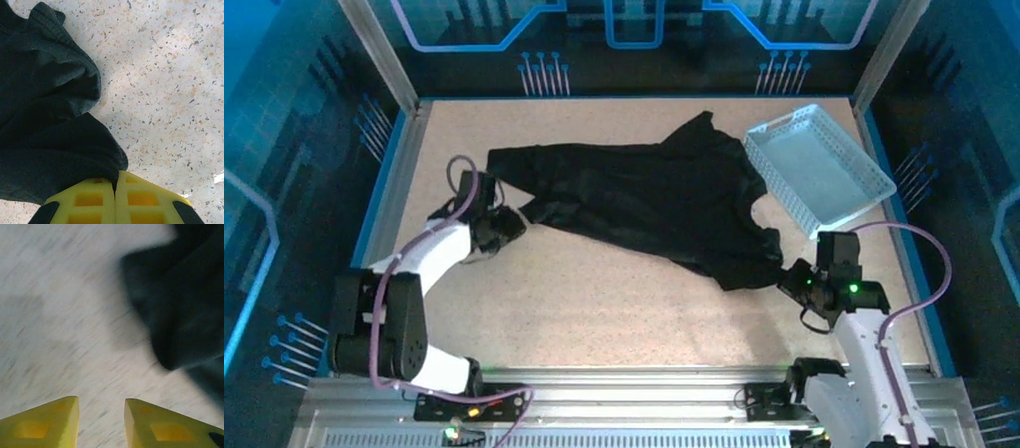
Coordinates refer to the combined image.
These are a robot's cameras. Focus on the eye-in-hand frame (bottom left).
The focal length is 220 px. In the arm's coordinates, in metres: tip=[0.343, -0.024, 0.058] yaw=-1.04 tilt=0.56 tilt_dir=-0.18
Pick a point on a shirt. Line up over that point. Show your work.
Shirt: pixel (210, 297)
Where the gripper would land: (73, 379)
Gap right in the picture ≈ 0.104 m
Gap up in the picture ≈ 0.054 m
Picture right, in the arm's axes = (cos(yaw), sin(yaw)) = (cos(-1.04), sin(-1.04)) = (0.506, -0.862)
Picture up, in the arm's axes = (-sin(yaw), cos(yaw)) = (0.862, 0.506)
Move = gap right * picture right + gap up * picture up = 0.104 * (0.506, -0.862) + 0.054 * (0.862, 0.506) = (0.099, -0.062) m
New position = tip + move = (0.343, -0.024) + (0.099, -0.062) = (0.442, -0.086) m
Length of the move = sqrt(0.099^2 + (-0.062)^2) = 0.117 m
Lined up before moving (within 0.02 m)? 0.117 >= 0.02, so no
